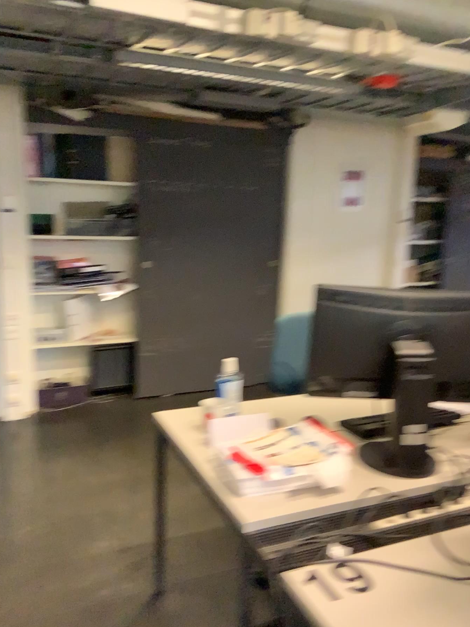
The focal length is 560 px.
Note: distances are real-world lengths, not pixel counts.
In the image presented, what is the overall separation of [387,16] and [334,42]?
479mm

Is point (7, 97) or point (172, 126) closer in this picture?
point (7, 97)

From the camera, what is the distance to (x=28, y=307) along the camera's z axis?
13.1 feet

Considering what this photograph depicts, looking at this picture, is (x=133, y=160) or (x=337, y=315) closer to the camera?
(x=337, y=315)

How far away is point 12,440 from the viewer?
3.50m

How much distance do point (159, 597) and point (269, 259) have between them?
9.86 ft

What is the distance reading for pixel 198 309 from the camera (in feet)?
14.7

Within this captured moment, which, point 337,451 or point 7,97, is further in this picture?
point 7,97

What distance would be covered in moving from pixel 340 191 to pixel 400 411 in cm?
343

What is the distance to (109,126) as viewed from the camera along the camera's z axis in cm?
413

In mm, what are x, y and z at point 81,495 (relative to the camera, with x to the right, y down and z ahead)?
(-793, 937, 2872)

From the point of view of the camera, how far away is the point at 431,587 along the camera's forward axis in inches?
45.2

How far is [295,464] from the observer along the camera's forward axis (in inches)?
61.6

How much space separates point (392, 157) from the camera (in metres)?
4.93

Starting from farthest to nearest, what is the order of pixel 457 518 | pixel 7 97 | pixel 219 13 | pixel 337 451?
pixel 7 97, pixel 219 13, pixel 337 451, pixel 457 518

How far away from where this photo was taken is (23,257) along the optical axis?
3.80m

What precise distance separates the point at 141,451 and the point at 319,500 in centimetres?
215

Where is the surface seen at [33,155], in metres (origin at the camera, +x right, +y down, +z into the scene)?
(-1.43, -1.12, 3.95)

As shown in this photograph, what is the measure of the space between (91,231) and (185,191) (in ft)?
2.52

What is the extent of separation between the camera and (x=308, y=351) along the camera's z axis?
173 centimetres

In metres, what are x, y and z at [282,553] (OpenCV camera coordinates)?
(0.11, 0.56, 1.31)

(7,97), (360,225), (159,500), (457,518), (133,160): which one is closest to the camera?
(457,518)

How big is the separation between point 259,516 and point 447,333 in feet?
2.64
